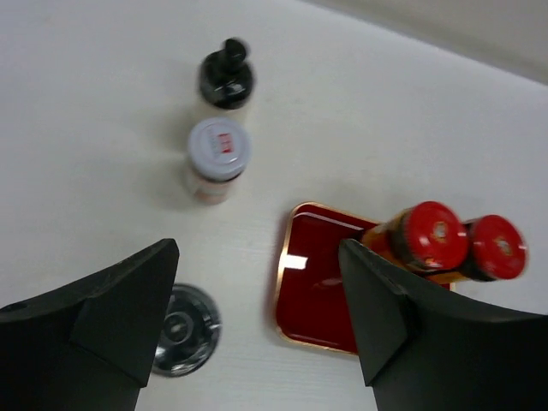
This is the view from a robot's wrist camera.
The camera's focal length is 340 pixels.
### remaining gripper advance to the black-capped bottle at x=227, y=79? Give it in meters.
0.220 m along the approach axis.

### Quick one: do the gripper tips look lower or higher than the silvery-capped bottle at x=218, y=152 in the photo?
In the photo, the gripper tips appear lower than the silvery-capped bottle at x=218, y=152.

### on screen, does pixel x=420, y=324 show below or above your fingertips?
In the shot, pixel x=420, y=324 is below the fingertips.

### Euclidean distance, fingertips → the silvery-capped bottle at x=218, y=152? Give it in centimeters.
Approximately 18.8 cm.

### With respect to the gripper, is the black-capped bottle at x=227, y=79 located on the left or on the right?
Left, I think.

